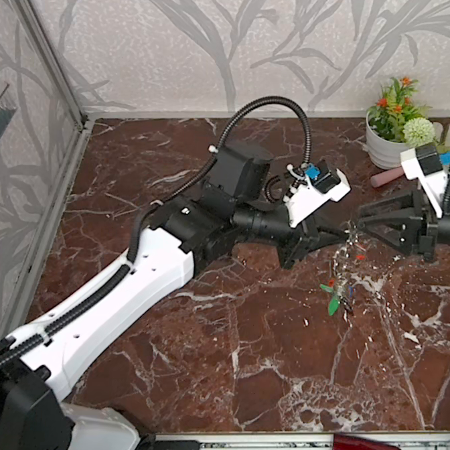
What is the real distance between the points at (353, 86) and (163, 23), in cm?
47.6
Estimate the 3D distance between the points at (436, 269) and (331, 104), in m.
0.497
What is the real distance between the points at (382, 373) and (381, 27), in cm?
71.3
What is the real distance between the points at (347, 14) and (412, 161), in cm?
55.8
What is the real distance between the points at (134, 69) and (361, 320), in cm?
76.5
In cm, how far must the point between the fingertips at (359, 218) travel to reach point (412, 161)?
12.0
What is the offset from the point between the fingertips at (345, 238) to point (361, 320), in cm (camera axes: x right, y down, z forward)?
4.9, 18.3, 19.5
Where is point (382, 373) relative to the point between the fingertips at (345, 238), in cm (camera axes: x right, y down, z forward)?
7.6, 25.5, 13.3
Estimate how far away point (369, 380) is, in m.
0.838
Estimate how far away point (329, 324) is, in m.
0.898
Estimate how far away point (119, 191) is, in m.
1.100
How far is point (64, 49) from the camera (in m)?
1.123
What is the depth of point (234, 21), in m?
1.083
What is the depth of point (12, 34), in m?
1.010
